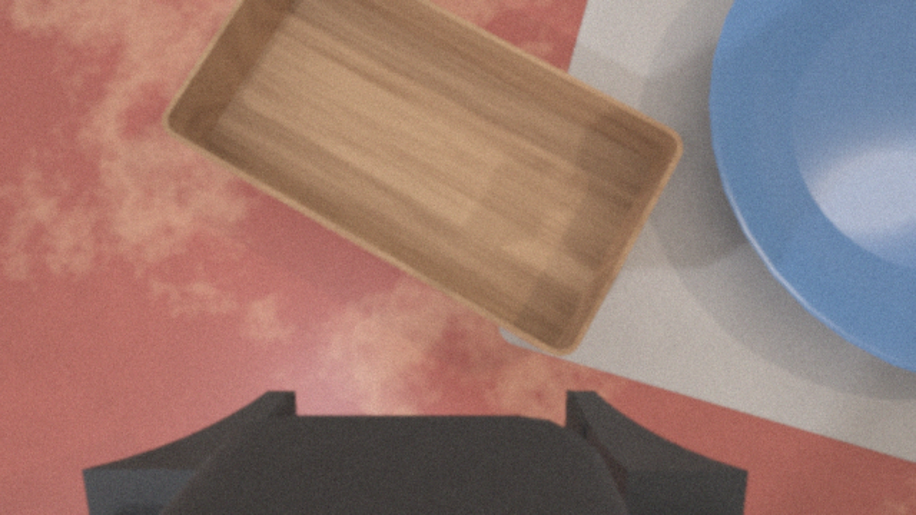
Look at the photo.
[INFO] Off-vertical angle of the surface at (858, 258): 70 degrees
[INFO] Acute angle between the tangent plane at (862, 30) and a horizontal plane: 0 degrees
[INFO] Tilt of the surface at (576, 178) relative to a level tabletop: 0 degrees
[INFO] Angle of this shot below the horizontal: 83 degrees
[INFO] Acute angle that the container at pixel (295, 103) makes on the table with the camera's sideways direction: 30 degrees
